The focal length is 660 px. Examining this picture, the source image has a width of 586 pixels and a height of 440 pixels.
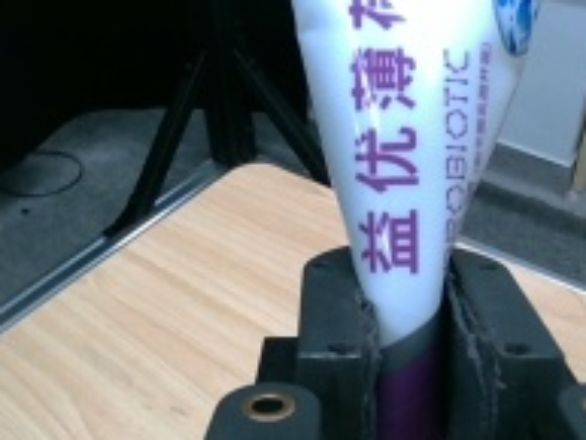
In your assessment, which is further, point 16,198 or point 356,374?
point 16,198

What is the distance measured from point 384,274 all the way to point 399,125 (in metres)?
0.02

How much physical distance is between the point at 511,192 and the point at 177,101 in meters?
0.76

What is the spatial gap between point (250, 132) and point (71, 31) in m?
0.45

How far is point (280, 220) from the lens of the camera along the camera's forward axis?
476 millimetres

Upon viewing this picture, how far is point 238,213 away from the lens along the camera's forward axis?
0.49m

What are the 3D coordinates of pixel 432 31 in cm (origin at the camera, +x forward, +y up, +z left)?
(7.8, 2.2, -1.7)

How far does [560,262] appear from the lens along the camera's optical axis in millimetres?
1274

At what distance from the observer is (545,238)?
4.357 ft

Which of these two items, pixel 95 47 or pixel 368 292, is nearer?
pixel 368 292

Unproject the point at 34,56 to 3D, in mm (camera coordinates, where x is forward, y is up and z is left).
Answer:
(1503, 355, 558)

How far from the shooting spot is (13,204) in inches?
61.68

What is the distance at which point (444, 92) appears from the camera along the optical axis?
0.263ft

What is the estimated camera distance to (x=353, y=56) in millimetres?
80

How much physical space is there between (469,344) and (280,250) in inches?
14.62

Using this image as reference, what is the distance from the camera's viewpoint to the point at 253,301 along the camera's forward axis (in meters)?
0.41

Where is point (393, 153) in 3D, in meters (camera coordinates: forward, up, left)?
(0.083, 0.008, -0.013)

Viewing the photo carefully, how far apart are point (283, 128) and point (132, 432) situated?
1138 mm

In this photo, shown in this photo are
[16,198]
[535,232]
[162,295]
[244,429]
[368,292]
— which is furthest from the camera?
[16,198]

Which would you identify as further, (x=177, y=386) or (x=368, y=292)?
(x=177, y=386)

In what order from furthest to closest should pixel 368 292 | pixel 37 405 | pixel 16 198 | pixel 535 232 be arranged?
pixel 16 198 > pixel 535 232 > pixel 37 405 > pixel 368 292

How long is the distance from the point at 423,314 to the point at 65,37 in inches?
63.06

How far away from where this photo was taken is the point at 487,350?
7.6cm
